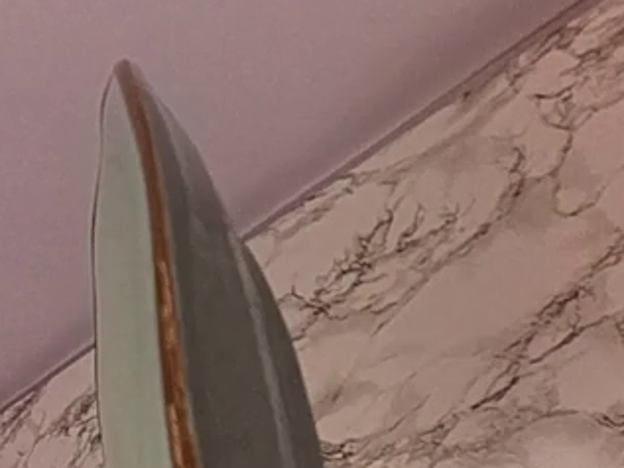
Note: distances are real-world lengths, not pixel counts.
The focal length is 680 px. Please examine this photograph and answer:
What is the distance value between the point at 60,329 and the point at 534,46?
0.549m

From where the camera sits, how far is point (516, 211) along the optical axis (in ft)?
1.295

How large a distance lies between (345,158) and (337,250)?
8.7 cm

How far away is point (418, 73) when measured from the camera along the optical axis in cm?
48.6

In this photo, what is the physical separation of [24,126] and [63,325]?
0.884ft

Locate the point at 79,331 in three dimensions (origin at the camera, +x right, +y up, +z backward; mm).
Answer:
(-250, -105, -698)

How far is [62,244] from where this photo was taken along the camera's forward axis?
0.597m

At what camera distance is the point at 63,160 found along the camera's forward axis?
1.721ft

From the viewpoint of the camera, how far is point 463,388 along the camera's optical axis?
0.362 meters

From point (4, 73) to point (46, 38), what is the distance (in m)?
0.047

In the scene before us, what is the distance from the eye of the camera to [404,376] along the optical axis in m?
0.394

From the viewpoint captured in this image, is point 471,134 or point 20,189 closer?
point 471,134

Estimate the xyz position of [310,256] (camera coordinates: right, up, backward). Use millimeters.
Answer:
(-1, -17, -510)

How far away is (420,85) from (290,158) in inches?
4.71

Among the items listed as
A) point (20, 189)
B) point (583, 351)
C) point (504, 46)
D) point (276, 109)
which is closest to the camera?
point (583, 351)

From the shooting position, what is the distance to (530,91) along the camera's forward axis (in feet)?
1.411

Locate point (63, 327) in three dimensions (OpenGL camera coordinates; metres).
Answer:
(-0.266, -0.101, -0.693)

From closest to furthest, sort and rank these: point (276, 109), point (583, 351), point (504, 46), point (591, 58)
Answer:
point (583, 351), point (591, 58), point (504, 46), point (276, 109)

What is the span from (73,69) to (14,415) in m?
0.494

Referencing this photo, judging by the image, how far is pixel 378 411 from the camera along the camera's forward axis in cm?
39.4

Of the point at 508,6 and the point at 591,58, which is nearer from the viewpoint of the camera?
the point at 591,58

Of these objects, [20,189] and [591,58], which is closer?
[591,58]

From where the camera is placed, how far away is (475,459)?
33.5 centimetres
